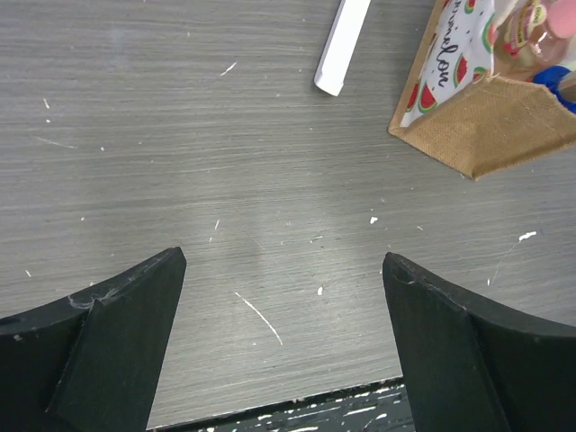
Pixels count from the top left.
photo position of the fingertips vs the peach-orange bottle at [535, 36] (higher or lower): Lower.
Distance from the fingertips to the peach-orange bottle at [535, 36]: 11.8 inches.
